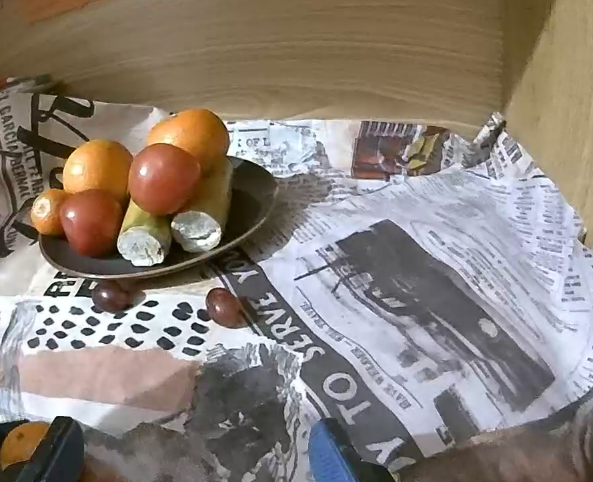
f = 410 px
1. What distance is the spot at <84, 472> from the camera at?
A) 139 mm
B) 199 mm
A) 139 mm
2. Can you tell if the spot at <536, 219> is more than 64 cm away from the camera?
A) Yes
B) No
B) No
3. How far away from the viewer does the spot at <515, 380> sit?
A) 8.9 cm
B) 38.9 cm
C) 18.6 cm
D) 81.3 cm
C) 18.6 cm
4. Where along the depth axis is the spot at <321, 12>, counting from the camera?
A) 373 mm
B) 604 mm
A) 373 mm
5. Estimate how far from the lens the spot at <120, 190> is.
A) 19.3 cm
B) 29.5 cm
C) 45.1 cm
B) 29.5 cm
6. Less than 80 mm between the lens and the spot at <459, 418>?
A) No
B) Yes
A) No
